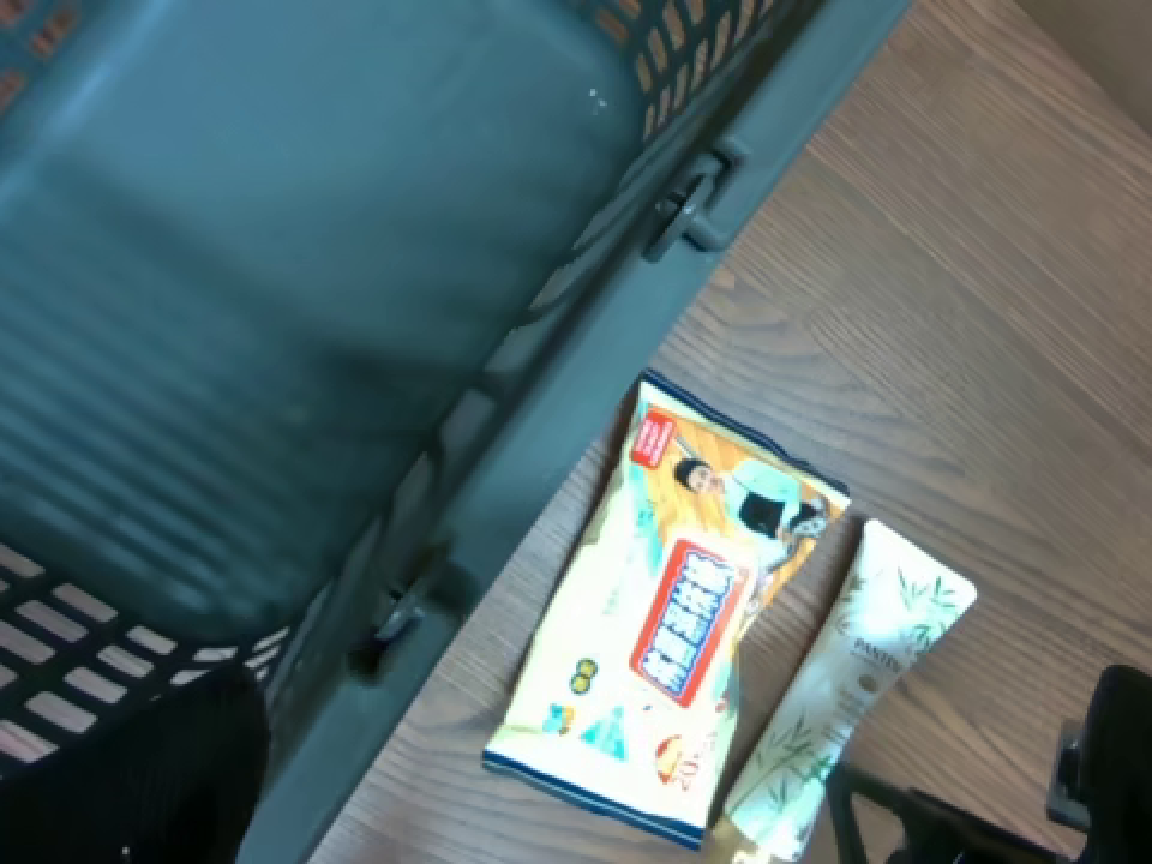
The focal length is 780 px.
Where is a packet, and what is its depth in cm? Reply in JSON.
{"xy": [714, 514], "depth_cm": 40.0}
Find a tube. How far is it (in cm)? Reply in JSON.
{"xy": [906, 598], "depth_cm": 43.8}
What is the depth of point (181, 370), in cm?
37.5
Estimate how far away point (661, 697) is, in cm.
41.6
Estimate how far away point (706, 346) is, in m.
0.45
